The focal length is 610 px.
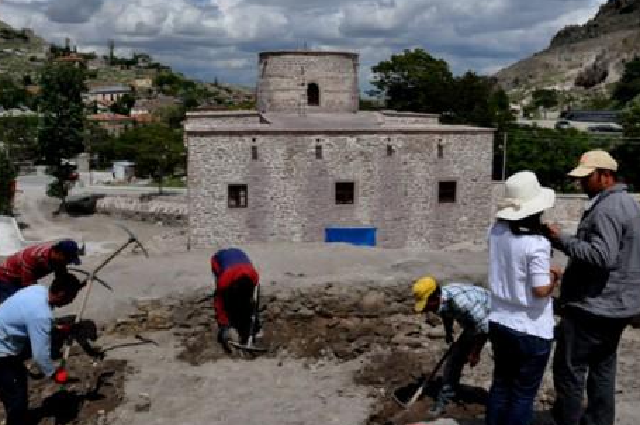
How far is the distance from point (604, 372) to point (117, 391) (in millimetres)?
5362

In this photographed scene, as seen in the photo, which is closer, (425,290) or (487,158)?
(425,290)

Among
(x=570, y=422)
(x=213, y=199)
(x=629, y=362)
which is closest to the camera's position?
(x=570, y=422)

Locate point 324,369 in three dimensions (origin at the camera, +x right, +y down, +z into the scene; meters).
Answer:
(0.06, 2.13, 8.23)

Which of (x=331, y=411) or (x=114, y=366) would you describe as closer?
(x=331, y=411)

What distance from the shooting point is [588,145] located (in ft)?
122

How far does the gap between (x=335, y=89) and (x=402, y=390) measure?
19.7 m

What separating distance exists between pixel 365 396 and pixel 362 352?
1.80m

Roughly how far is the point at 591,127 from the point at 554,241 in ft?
198

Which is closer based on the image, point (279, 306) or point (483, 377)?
point (483, 377)

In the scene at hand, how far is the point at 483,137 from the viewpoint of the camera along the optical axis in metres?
21.3

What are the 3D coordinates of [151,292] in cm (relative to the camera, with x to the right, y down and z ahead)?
(-276, 130, 999)

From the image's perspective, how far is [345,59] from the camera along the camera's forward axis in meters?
25.3

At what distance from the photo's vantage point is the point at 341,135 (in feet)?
65.2

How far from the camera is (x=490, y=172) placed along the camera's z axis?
21483 millimetres

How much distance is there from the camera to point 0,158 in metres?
35.0

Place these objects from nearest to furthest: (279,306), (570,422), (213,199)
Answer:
(570,422) → (279,306) → (213,199)

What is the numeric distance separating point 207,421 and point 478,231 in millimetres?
16852

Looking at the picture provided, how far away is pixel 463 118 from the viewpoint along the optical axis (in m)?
43.8

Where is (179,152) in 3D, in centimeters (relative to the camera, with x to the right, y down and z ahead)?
(-996, -423, 4328)

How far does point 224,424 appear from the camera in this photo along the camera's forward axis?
628cm

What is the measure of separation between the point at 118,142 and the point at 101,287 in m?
50.2

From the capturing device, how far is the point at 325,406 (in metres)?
6.81
